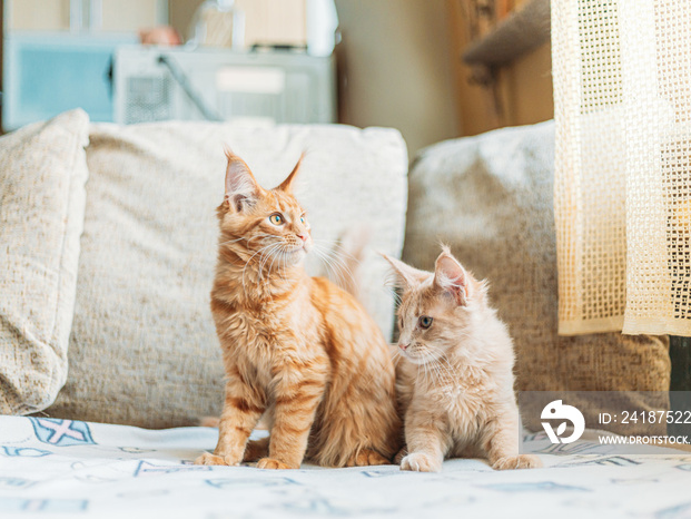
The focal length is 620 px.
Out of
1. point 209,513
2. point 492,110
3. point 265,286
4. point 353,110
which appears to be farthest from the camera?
point 353,110

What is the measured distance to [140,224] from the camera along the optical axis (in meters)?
1.42

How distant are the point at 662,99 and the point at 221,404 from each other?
103cm

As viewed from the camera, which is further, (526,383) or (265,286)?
(526,383)

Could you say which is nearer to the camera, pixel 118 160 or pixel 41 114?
pixel 118 160

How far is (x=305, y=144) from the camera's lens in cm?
152

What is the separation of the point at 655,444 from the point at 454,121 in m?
1.61

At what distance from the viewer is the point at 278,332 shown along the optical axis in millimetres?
1046

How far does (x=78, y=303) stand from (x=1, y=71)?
343 cm

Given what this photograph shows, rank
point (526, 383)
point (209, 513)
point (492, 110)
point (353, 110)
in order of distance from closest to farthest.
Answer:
1. point (209, 513)
2. point (526, 383)
3. point (492, 110)
4. point (353, 110)

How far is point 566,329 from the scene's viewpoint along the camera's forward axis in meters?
1.21

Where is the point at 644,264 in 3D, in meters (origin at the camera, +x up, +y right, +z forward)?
(-0.01, 0.52, 1.07)

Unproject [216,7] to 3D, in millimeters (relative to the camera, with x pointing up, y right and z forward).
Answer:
(1412, -723, 3467)

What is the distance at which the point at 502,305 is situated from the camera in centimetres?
132

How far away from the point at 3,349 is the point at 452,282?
0.85m

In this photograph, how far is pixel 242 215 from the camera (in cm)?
109

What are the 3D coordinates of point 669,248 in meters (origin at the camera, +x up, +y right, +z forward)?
(0.02, 0.55, 1.06)

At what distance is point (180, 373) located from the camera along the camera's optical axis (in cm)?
133

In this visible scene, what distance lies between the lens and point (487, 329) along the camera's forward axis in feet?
3.62

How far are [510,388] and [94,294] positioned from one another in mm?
884

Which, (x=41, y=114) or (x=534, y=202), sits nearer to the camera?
(x=534, y=202)

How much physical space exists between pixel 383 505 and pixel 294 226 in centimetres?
51

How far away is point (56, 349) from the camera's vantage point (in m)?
1.21
